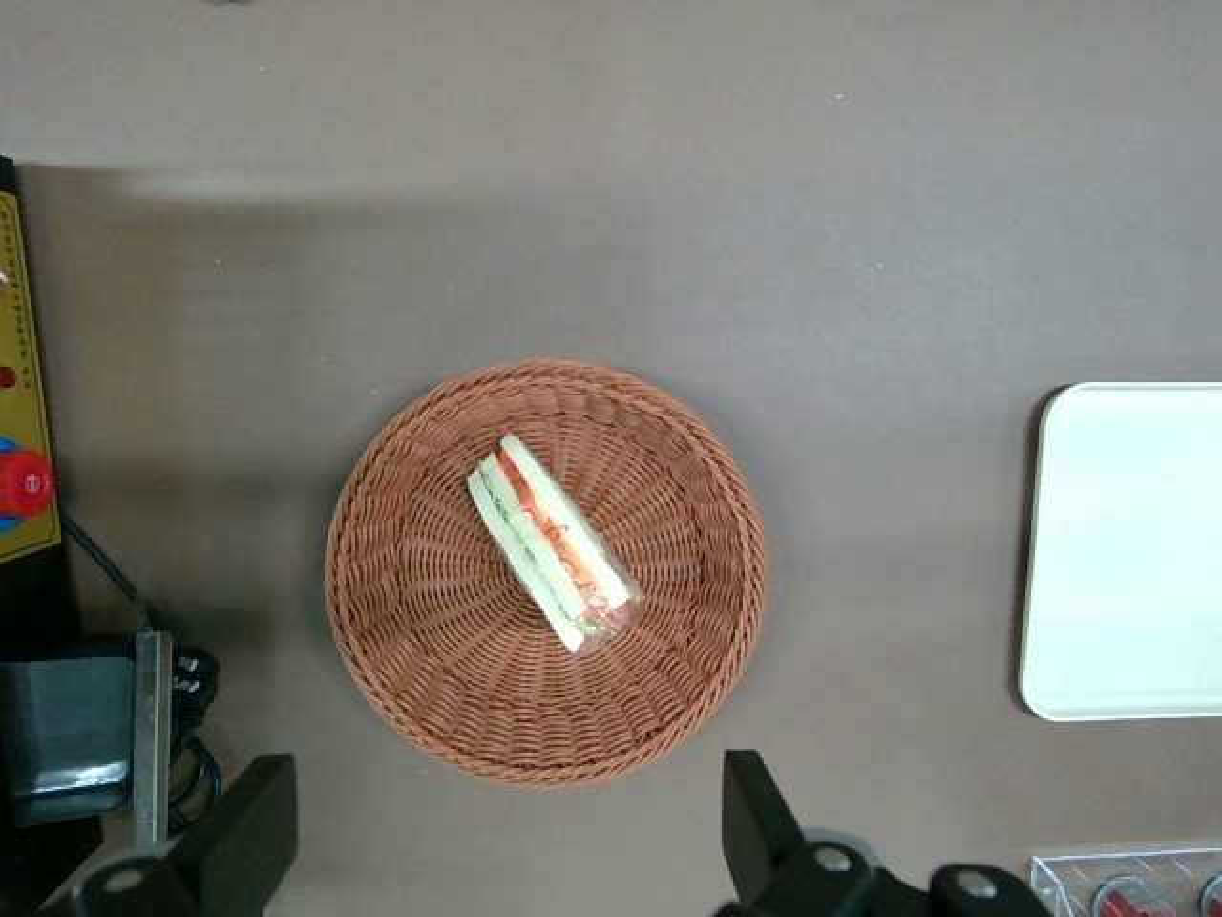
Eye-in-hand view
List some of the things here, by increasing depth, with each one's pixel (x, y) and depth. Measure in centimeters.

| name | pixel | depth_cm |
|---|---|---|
| wrapped sandwich | [547, 541] | 44.6 |
| yellow control box | [23, 421] | 47.4 |
| brown wicker basket | [432, 625] | 53.2 |
| white tray | [1123, 618] | 57.5 |

